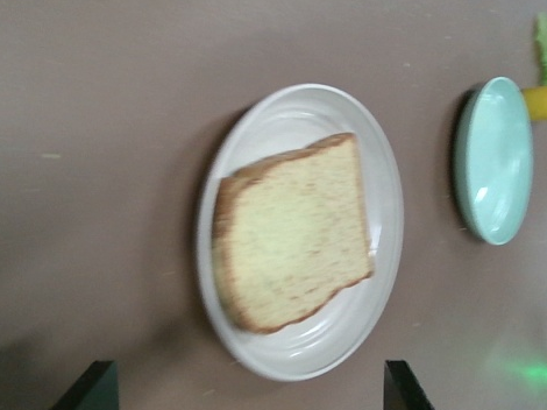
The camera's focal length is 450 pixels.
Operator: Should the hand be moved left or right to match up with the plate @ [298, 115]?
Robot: My answer: right.
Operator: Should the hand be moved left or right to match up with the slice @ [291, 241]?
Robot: My answer: right.
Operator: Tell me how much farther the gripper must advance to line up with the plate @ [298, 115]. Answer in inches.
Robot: 6.4 inches or so.
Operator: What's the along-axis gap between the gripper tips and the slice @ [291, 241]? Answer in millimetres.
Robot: It's 138 millimetres.
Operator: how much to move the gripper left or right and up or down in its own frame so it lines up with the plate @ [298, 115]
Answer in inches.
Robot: Move 0.9 inches right and 4.2 inches up.
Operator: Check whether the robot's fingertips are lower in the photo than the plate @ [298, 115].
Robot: Yes.
